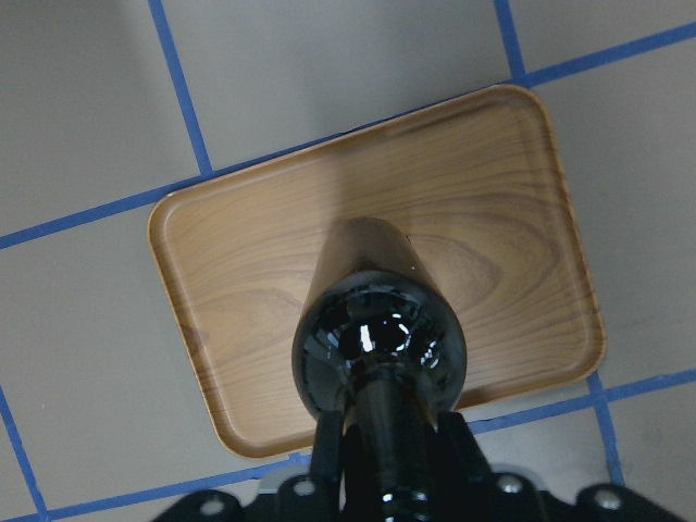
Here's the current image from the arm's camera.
Determine the distance from the bottle seen at (x=381, y=344) to the tray seen at (x=477, y=218). (in cm) Number only. Answer: 21.0
depth of the tray seen at (x=477, y=218)
(in cm) Number only. Answer: 37.3
So how far is point (x=171, y=285) from point (x=12, y=159) in cm? Number only. Answer: 16.5
what is distance of the bottle seen at (x=381, y=344) to the camera
(in cm) Number only. Answer: 19.1
How far back from the lens is point (x=349, y=421) in cm? Number only. Answer: 16.0
Please report the distance between the lens and point (x=12, y=159). (in cm) Number only. Answer: 40.5
Is point (x=314, y=484) nearer to the point the photo was taken from than point (x=311, y=83)? Reply YES or NO. Answer: YES
